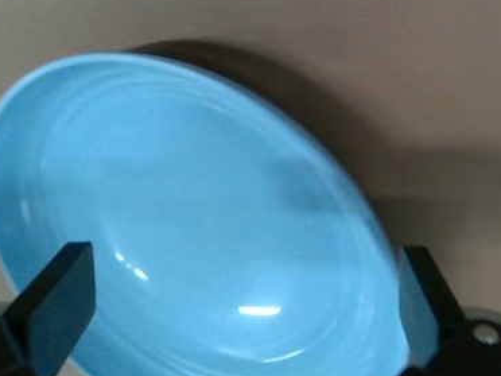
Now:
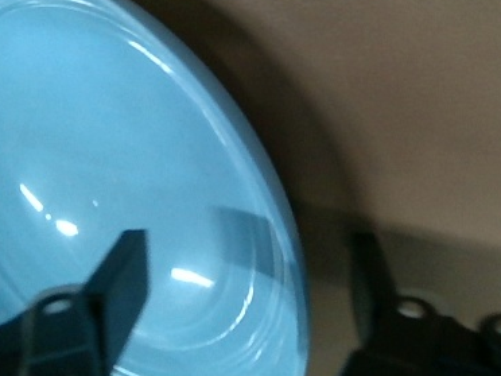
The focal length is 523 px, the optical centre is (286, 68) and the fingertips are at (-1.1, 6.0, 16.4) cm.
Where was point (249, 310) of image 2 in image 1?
[344, 308]
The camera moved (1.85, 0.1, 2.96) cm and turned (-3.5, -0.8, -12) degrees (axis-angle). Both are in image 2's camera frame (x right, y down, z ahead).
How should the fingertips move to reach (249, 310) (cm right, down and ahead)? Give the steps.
Same point in image 1: (344, 308)
Lens distortion: small
With the camera's turn undone = (344, 308) rotated by (3.5, 0.8, 12) degrees = (303, 278)
Parallax in x = 303 - 249 = 54 px
Pixels from centre = 303 - 286 = 17 px
Depth = (focal length × move right - pixels from centre × move ahead) / parallax = (523 × 1.85 - 17 × 2.96) / 54 = (967.55 - 50.32) / 54 = 917.23 / 54 = 17.0 cm
Right of the camera = (x - centre x) × depth / focal length = (249 - 286) × 17.0 / 523 = -1.2 cm
Down from the camera = (y - centre y) × depth / focal length = (310 - 68) × 17.0 / 523 = 7.9 cm
From the fingertips = (right, down, depth) - fingertips = (-1.2, 7.9, 17.0) - (-1.1, 6.0, 16.4) = (-0.1, 1.9, 0.6) cm
Would the fingertips close on that exact spot? no
